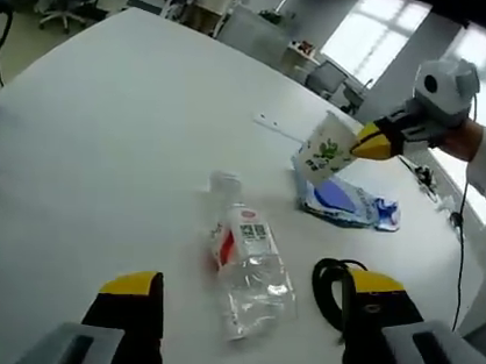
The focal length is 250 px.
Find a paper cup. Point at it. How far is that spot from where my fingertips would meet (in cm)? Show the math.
Where the fingertips would meet: pixel (248, 260), depth ≈ 12.4 cm
Paper cup: pixel (323, 154), depth ≈ 29.3 cm
Ahead = object depth − fingertip depth = 29.3 − 12.4 = 16.9 cm
Right of the fingertips ≈ 9.0 cm
Down from the fingertips ≈ -6.5 cm
Straight-line distance = √(ahead² + right² + down²) = √(16.9² + 9.0² + (-6.5)²) = 20.2 cm
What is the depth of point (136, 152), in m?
0.272
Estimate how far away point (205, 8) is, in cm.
219.7
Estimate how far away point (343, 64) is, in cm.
375.6
